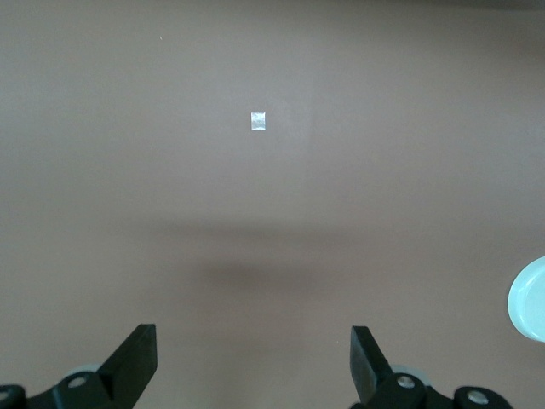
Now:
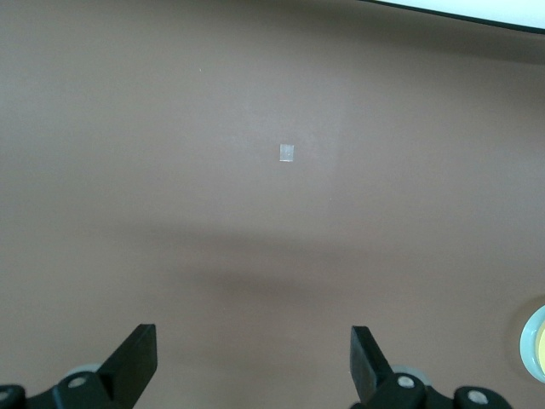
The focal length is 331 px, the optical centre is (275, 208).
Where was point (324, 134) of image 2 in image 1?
[296, 98]
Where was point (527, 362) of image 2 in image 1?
[517, 323]
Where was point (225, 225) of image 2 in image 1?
[199, 200]
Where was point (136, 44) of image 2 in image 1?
[90, 13]
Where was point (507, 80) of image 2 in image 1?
[487, 29]
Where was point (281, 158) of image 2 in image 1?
[253, 127]
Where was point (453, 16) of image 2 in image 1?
out of view
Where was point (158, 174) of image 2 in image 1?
[126, 151]
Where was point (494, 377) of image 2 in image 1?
[483, 338]
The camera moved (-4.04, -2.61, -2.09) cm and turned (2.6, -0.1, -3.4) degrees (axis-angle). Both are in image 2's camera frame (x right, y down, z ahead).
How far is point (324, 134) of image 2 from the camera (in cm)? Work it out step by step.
In image 1: (296, 98)
Lens distortion: small
With the camera's turn undone = (296, 98) rotated by (-2.6, 0.1, 3.4) degrees = (302, 116)
Shift in x = 302 − 324 = -22 px
Pixels from centre = 302 − 275 = 27 px
Depth = (focal length × move right − pixels from centre × move ahead) ÷ shift = (331 × (-4.04) − 27 × (-2.09)) ÷ (-22) = (-1337.24 − (-56.43)) ÷ (-22) = -1280.81 ÷ (-22) = 58.2 cm
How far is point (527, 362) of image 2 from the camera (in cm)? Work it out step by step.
In image 1: (517, 323)
Lens distortion: small
With the camera's turn undone = (517, 323) rotated by (-2.6, 0.1, 3.4) degrees = (514, 355)
Shift in x = 514 − 527 = -13 px
Pixels from centre = 514 − 275 = 239 px
Depth = (focal length × move right − pixels from centre × move ahead) ÷ shift = (331 × (-4.04) − 239 × (-2.09)) ÷ (-13) = (-1337.24 − (-499.51)) ÷ (-13) = -837.73 ÷ (-13) = 64.4 cm
